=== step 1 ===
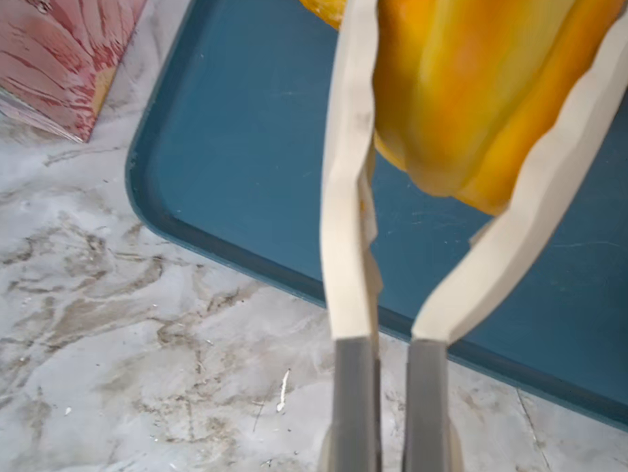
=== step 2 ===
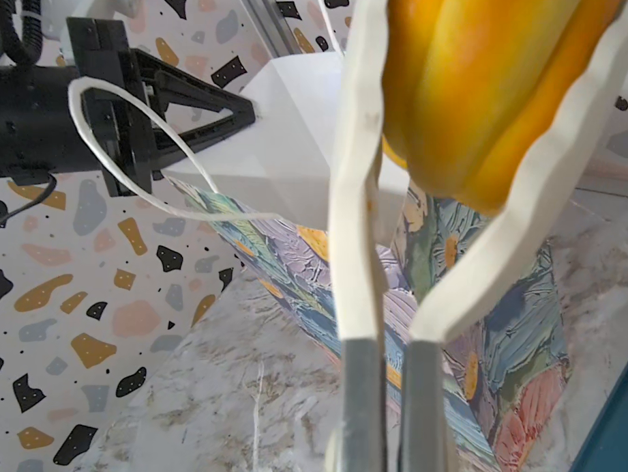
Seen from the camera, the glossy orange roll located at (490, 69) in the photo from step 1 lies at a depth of 10 cm.
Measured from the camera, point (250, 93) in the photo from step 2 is 36 cm away.
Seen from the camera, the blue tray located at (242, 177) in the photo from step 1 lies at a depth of 25 cm.
